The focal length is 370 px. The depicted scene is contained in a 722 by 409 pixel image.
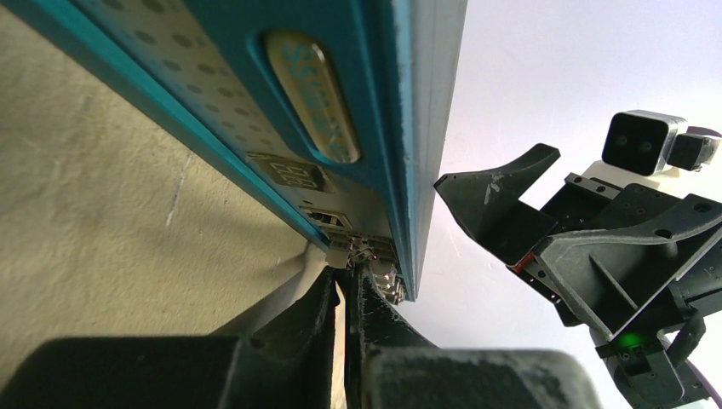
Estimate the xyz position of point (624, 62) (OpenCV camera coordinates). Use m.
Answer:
(0.443, -0.249, 0.622)

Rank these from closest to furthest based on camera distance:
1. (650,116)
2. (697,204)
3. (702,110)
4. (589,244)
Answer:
(589,244)
(697,204)
(650,116)
(702,110)

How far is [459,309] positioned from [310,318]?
2.389 feet

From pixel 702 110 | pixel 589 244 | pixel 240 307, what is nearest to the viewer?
pixel 240 307

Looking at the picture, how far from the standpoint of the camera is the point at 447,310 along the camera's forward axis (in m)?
0.770

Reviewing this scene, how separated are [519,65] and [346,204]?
2.245 feet

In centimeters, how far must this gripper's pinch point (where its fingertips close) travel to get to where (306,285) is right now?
2.3

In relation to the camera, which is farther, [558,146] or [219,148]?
[558,146]

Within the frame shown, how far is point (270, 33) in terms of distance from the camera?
0.031 metres

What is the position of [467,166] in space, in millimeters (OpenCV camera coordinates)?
(189, -77, 689)

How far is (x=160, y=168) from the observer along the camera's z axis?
6.4 centimetres

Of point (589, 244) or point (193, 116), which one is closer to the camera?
point (193, 116)

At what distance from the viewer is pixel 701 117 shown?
0.595m

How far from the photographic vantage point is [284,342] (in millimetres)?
76

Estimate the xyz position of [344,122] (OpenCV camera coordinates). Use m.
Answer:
(-0.003, -0.010, 0.042)

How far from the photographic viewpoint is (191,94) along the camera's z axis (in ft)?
0.176

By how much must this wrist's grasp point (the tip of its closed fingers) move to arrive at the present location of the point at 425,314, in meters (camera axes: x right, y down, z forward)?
(0.133, 0.205, 0.635)

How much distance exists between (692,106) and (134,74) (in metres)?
0.806

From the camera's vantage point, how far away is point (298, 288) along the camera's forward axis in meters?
0.148

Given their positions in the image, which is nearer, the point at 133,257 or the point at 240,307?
the point at 133,257

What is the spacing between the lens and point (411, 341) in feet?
0.244

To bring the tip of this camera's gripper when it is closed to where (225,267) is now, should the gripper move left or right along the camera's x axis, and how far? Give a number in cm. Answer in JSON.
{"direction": "left", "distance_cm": 2.7}

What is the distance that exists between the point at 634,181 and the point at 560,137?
403 millimetres

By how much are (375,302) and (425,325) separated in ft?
2.387

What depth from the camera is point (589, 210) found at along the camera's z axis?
0.283 metres

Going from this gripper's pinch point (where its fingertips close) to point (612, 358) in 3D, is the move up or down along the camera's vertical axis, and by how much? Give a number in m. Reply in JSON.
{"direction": "down", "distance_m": 0.105}

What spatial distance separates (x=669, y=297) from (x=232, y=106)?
0.345 m
